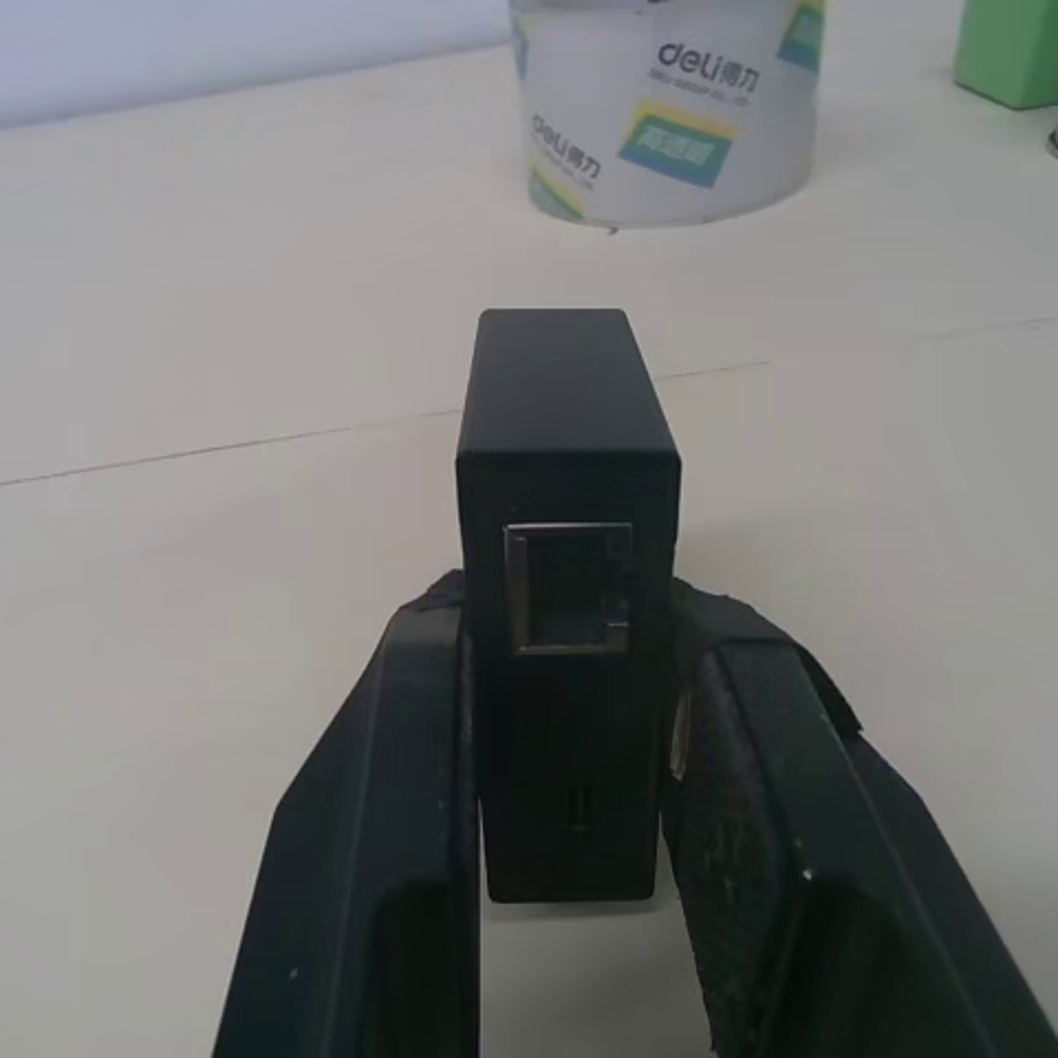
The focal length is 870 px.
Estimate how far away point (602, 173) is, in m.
0.27
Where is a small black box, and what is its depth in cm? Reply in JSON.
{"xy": [560, 560], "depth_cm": 8.0}
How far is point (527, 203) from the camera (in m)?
0.30
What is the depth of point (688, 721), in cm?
7.7
